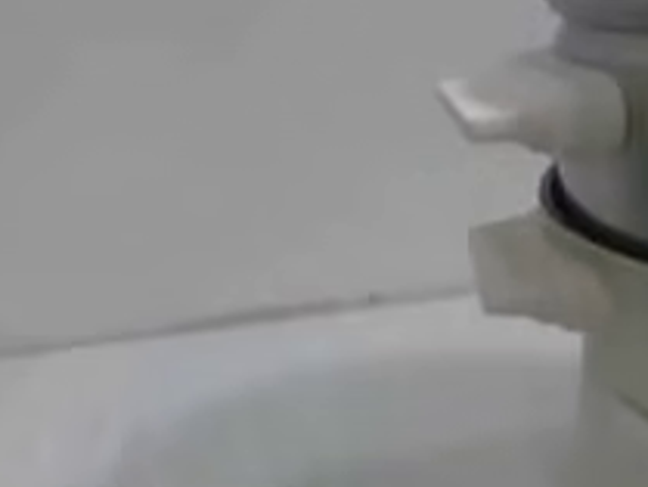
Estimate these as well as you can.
> distance camera pixel (401, 259)
71.2 cm.
> Depth of pixel (537, 333) from the viewer?
63.4 cm.
> Depth reading at pixel (156, 193)?
69.0 cm.
> What distance is there between pixel (482, 97) and pixel (156, 193)?
39.0 cm.
> Measure how far pixel (506, 361) and pixel (240, 420) are from each other.
16.1 cm.
> pixel (506, 361) or pixel (510, 172) nearer to camera
Pixel (506, 361).
> Which sits closer to the camera, pixel (482, 97) or pixel (240, 420), in this frame?
Pixel (482, 97).
> In the actual world, pixel (537, 333) is how far from pixel (401, 259)?
11.8 cm.
